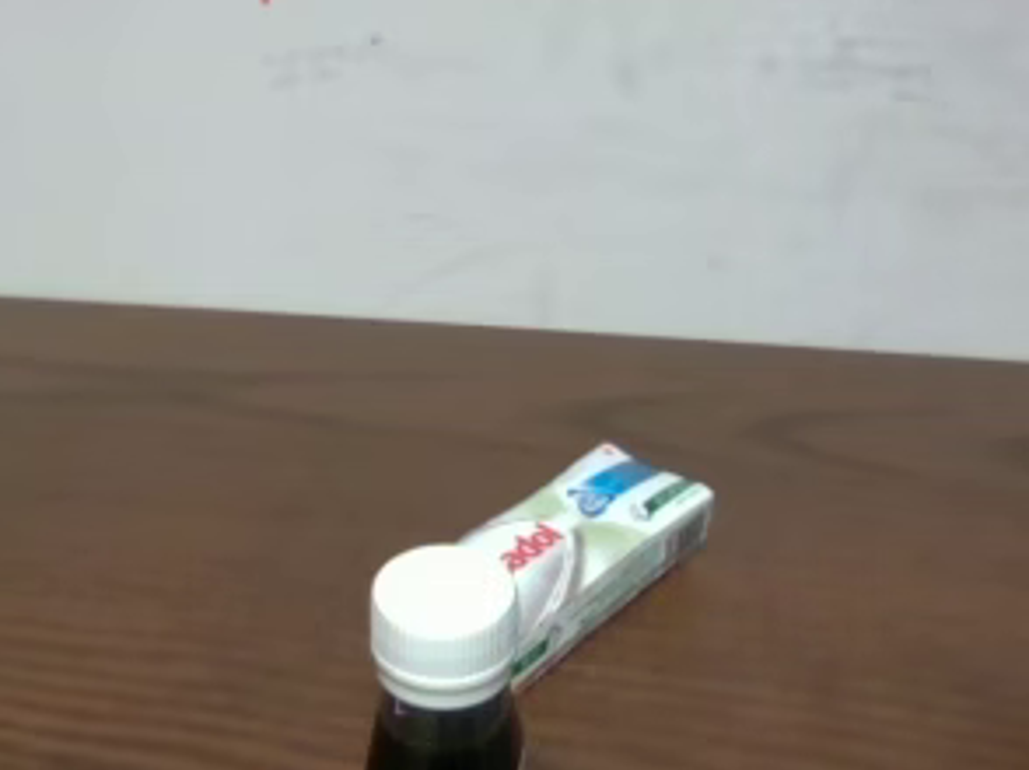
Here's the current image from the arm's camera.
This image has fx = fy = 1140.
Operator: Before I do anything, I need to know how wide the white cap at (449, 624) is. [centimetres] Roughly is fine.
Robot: 3 cm
